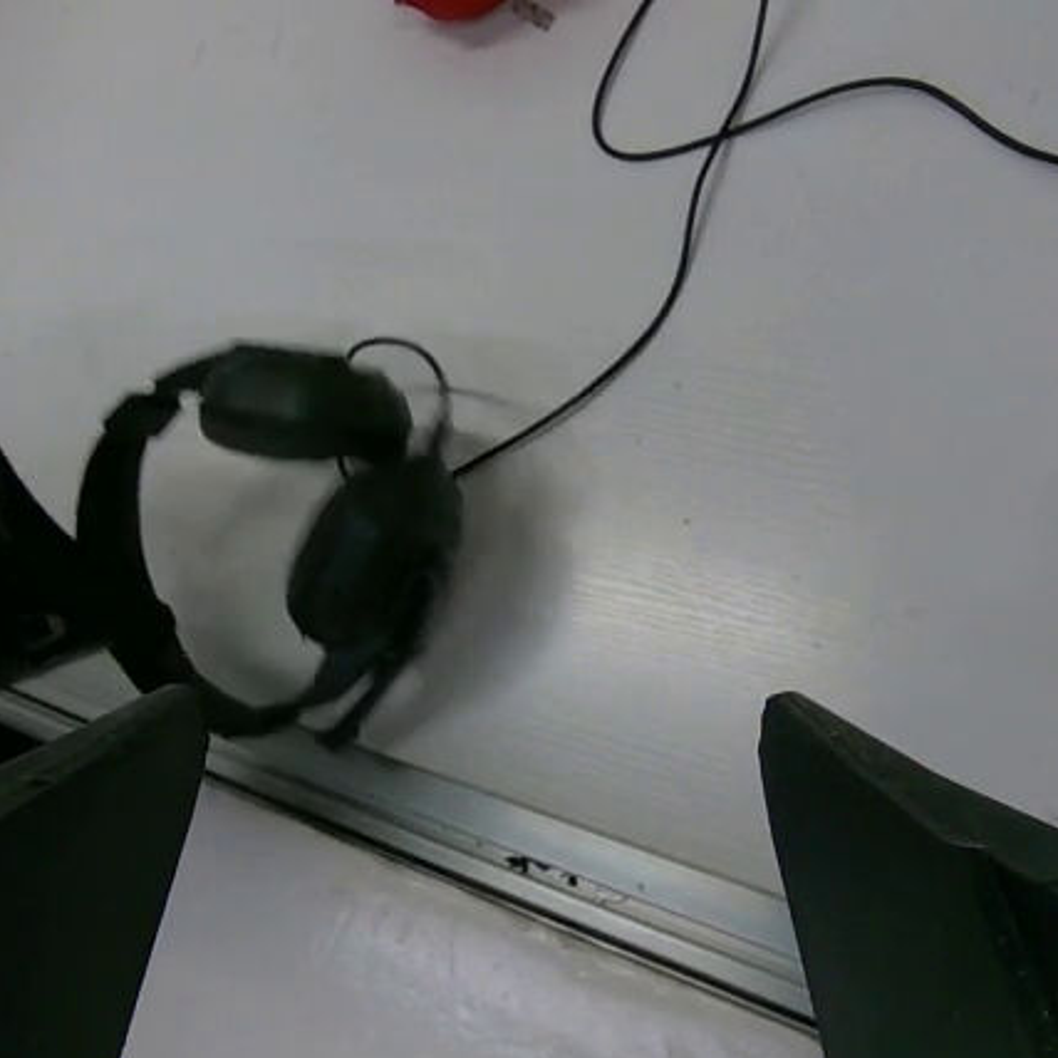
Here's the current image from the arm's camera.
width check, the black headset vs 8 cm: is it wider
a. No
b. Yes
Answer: b. Yes
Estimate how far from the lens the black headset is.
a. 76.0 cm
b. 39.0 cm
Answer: b. 39.0 cm
